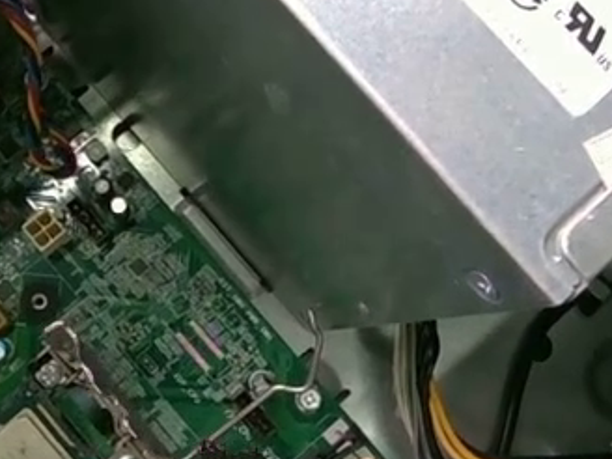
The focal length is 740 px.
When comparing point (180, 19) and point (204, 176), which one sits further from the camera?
point (204, 176)

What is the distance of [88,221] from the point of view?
221 millimetres

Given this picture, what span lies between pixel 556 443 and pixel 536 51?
189 millimetres

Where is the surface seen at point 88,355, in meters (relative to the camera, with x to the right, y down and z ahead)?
(-0.066, 0.039, 0.219)

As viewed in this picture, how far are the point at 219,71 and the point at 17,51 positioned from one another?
12.6cm

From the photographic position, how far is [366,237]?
0.136 meters

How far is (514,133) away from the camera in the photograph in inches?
3.93

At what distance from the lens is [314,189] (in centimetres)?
14.1

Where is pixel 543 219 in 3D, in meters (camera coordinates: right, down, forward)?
(0.030, -0.001, 0.099)

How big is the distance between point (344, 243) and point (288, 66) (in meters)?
0.048

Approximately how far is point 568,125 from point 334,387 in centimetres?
15.8

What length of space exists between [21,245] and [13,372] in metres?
0.039

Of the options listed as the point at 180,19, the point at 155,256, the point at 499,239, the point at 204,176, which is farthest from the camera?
the point at 155,256

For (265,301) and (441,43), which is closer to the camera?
(441,43)

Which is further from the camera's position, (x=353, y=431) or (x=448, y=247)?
(x=353, y=431)

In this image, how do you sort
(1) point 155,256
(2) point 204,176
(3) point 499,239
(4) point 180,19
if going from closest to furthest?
(3) point 499,239 < (4) point 180,19 < (2) point 204,176 < (1) point 155,256

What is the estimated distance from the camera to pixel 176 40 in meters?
0.143

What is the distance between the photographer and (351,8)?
0.098 m

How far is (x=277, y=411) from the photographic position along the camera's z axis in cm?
22.8

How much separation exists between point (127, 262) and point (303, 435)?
0.076 meters

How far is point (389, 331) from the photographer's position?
249 millimetres

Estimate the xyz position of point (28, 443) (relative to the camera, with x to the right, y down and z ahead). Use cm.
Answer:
(-8.1, 6.3, 20.6)

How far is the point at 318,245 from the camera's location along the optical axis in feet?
0.542
